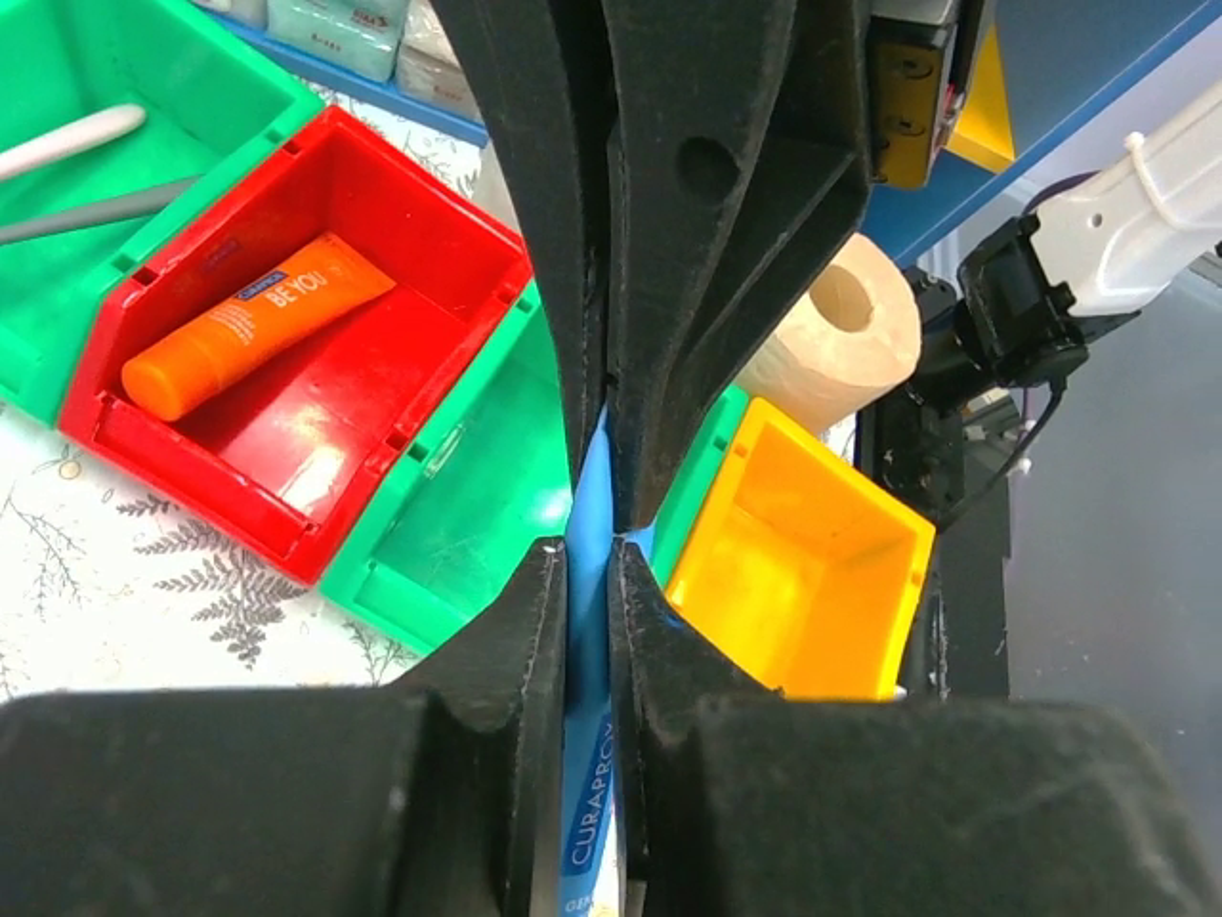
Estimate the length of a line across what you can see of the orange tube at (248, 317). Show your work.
Physical size ≈ 3.1 cm
Edges: (234, 294), (272, 356)
Size in pixels = √((272 - 234)² + (356 - 294)²) = 73 px
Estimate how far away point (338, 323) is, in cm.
38.4
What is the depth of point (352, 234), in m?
0.390
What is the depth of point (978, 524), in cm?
51.1
